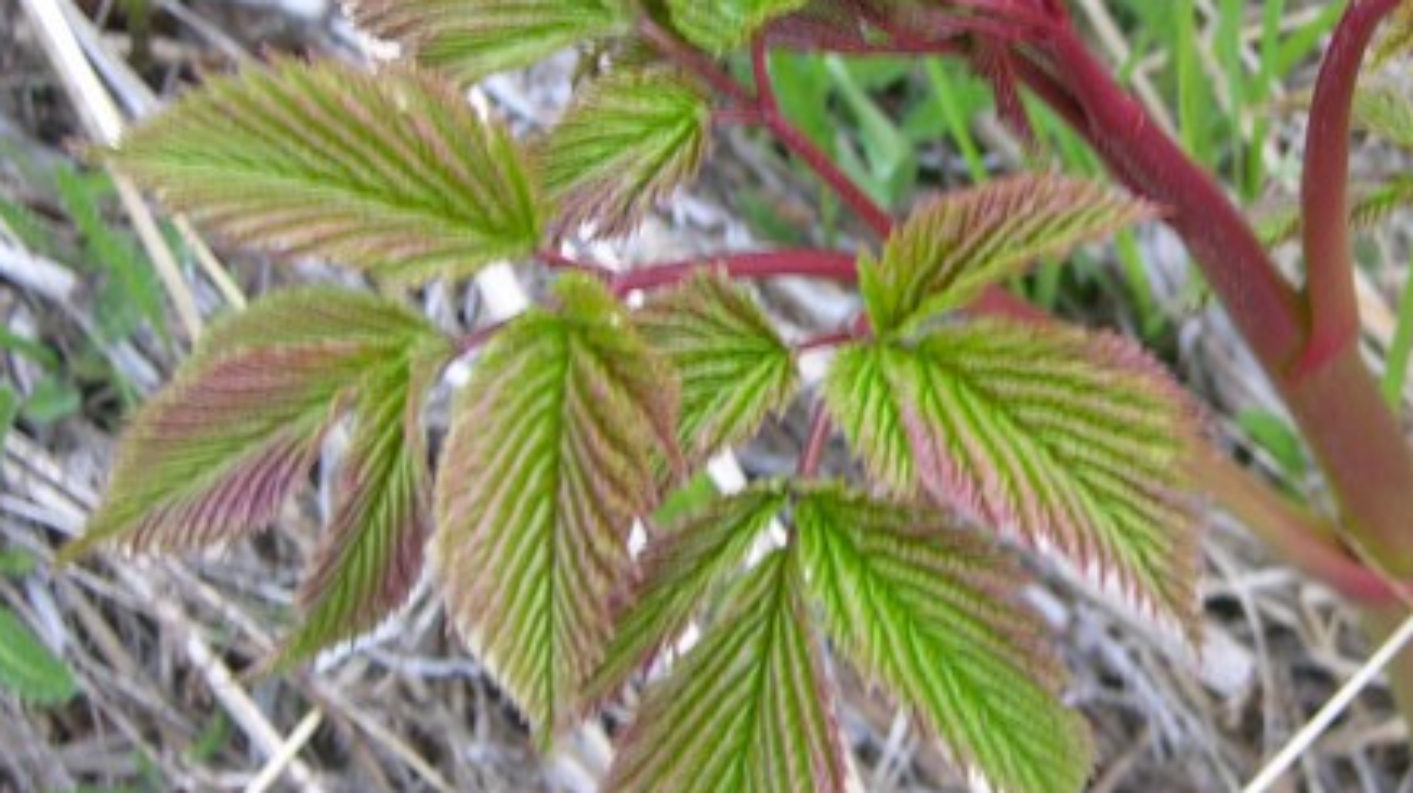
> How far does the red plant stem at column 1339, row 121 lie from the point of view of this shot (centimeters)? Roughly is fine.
46
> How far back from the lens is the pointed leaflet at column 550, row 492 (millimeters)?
412
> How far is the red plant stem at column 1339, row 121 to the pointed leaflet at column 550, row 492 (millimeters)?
120
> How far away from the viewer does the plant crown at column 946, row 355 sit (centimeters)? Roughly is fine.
43
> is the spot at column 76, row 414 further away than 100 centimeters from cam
No.
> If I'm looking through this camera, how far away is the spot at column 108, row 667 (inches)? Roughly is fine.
23
